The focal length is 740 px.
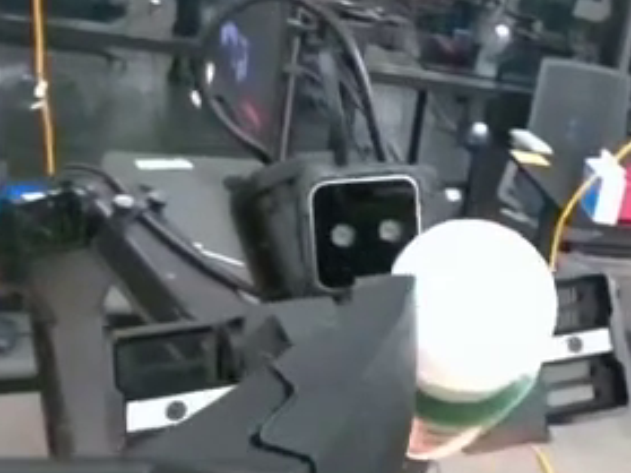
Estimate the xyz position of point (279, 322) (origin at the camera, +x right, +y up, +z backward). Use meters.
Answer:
(-0.011, -0.029, -0.260)

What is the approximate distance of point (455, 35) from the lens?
3.561 meters

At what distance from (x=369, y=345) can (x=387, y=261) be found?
0.722 feet

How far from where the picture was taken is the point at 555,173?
2.826 metres

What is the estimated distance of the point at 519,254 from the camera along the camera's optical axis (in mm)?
117

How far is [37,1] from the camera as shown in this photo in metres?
3.531

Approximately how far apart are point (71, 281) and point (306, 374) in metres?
0.499

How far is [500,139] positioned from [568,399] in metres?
3.483

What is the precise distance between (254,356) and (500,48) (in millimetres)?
3587

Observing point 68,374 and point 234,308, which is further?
point 68,374

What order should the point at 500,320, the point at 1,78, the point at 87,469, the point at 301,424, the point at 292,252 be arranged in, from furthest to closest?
the point at 1,78
the point at 292,252
the point at 500,320
the point at 301,424
the point at 87,469

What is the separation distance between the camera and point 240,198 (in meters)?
0.356

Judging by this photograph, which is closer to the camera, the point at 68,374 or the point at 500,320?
the point at 500,320

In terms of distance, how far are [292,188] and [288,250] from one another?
26mm

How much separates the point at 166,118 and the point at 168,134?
0.079m

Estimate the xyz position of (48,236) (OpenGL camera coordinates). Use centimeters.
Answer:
(-17.1, 0.2, -53.5)

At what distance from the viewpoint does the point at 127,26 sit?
11.923 feet

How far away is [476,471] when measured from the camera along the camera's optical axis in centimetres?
231.1

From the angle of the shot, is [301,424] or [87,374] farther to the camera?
[87,374]

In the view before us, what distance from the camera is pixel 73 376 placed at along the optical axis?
569 mm

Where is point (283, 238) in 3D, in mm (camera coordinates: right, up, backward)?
(-12, 0, -324)

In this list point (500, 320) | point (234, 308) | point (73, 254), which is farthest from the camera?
point (73, 254)

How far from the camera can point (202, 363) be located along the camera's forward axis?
0.269 meters
